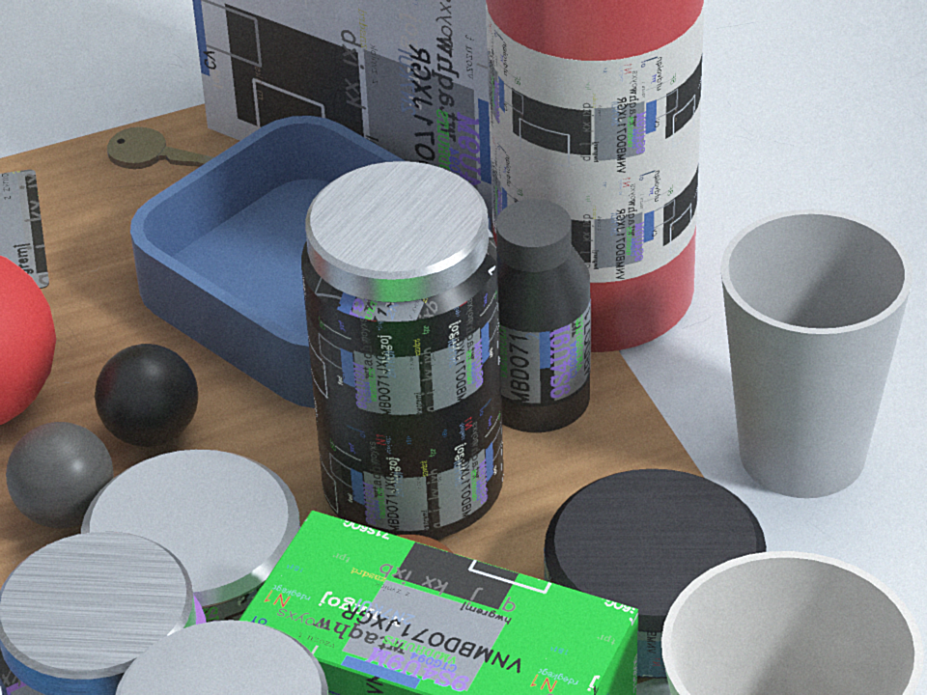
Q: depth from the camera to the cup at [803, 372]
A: About 1031 millimeters
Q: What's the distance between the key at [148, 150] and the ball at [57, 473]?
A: About 249 millimeters
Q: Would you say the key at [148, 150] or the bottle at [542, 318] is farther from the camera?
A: The key
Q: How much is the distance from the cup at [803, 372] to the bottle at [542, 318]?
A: About 111 millimeters
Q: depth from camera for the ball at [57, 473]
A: About 1058 millimeters
